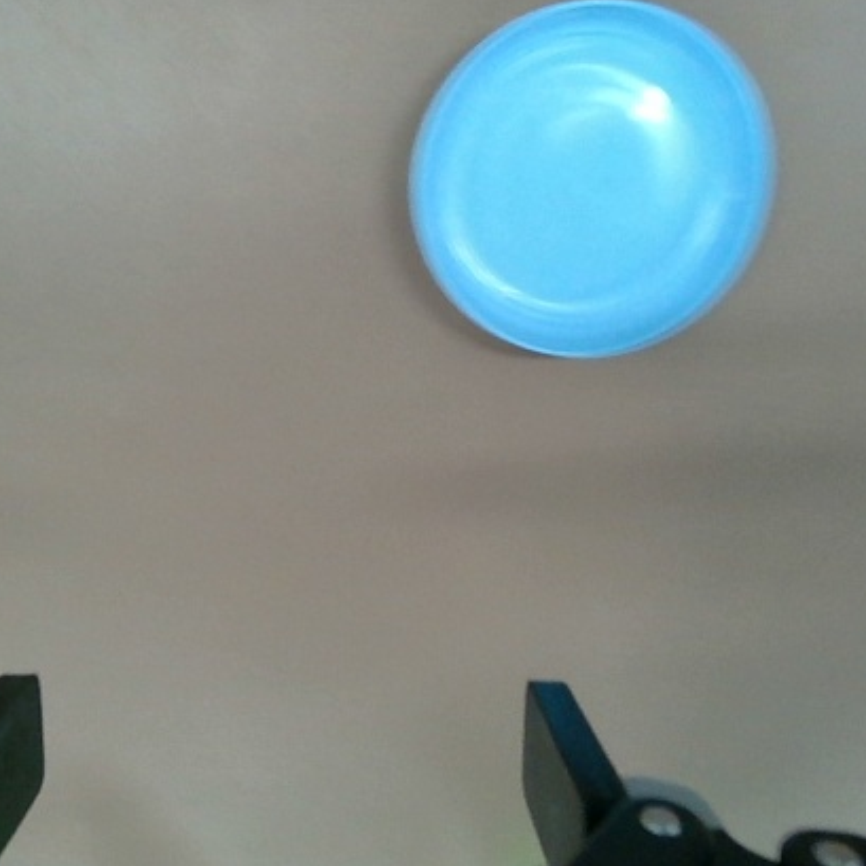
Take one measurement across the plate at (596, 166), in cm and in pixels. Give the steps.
True span ≈ 20.8 cm
Edges: (411, 177), (773, 177)
Span in pixels = 773 - 411 = 362 px
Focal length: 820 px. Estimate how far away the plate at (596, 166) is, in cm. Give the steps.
Distance = focal length × true span / span in pixels = 820 × 20.8 / 362 = 47.1 cm
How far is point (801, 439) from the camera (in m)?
0.524
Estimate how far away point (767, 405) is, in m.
0.520
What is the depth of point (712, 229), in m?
0.483
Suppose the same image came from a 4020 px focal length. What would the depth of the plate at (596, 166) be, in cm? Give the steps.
Distance = focal length × true span / span in pixels = 4020 × 20.8 / 362 = 231.0 cm
